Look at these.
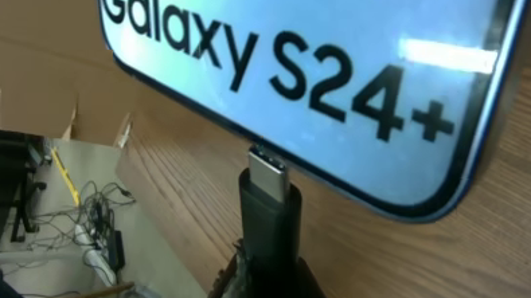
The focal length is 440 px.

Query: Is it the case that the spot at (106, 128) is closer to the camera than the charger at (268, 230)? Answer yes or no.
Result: No
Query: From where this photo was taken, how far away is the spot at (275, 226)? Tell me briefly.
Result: Estimated at 8.6 centimeters.
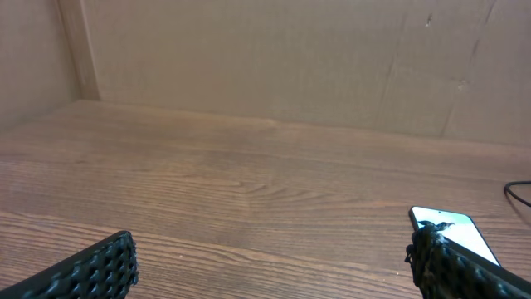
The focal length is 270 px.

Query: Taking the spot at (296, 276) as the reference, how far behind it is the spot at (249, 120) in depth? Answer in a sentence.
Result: The spot at (249, 120) sits 34.2 centimeters further back.
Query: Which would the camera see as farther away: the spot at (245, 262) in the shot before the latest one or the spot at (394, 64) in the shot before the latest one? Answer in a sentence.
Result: The spot at (245, 262) in the shot before the latest one is the more distant one.
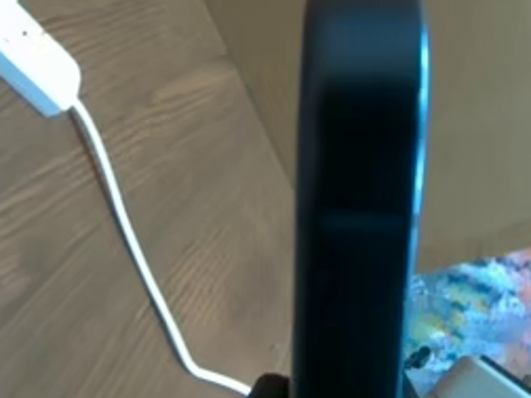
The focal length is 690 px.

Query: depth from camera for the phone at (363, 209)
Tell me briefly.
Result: Estimated at 5.4 centimeters.
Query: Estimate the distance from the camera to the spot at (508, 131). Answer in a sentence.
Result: The camera is 94.4 centimeters from the spot at (508, 131).
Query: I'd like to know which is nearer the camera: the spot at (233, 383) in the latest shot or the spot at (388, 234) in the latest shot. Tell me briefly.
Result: Closer: the spot at (388, 234) in the latest shot
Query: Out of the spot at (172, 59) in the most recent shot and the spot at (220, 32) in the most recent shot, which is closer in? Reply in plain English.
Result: Going with the spot at (172, 59) in the most recent shot.
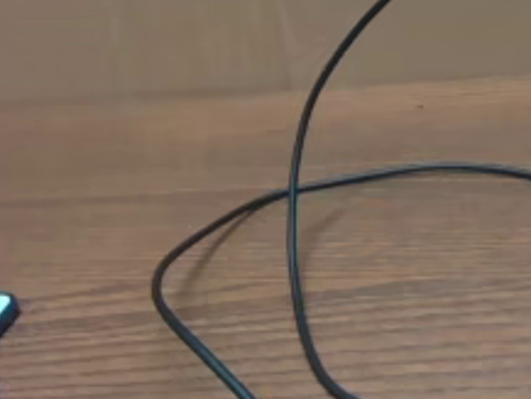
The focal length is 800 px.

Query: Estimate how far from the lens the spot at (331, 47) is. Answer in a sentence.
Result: I'd say 63.2 centimeters.
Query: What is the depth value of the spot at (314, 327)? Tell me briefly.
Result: Looks like 39.7 centimeters.
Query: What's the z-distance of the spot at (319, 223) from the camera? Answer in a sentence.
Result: I'd say 47.3 centimeters.
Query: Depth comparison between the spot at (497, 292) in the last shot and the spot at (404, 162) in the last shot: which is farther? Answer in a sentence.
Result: The more distant is the spot at (404, 162) in the last shot.
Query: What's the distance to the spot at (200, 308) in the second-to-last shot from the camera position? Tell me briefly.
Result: Estimated at 77.5 centimeters.
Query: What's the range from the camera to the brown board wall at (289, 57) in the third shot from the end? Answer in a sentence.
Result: The brown board wall at (289, 57) in the third shot from the end sits about 56.6 centimeters away.
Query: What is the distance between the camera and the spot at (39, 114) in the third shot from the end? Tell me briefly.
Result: Roughly 60.3 centimeters from the viewpoint.
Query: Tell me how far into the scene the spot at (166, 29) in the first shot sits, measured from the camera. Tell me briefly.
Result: Approximately 7.0 centimeters.
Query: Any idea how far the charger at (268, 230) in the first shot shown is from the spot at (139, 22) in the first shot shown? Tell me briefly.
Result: Approximately 4.6 centimeters.
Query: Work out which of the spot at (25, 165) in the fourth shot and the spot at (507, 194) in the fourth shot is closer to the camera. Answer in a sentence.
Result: I'd say the spot at (507, 194) in the fourth shot.
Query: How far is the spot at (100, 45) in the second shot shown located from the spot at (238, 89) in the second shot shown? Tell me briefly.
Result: approx 33.0 centimeters
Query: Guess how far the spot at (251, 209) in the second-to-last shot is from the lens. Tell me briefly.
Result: About 94.3 centimeters from the camera.
